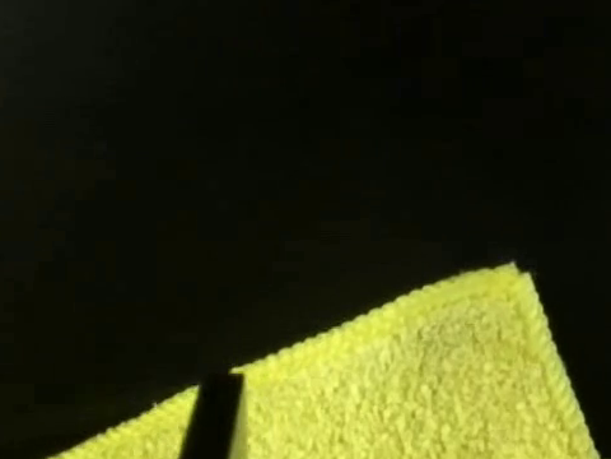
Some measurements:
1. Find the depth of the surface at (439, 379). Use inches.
8.6 in
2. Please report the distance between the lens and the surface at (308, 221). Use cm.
20.7 cm
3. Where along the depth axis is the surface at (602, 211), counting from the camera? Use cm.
20.8 cm
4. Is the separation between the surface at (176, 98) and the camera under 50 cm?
yes
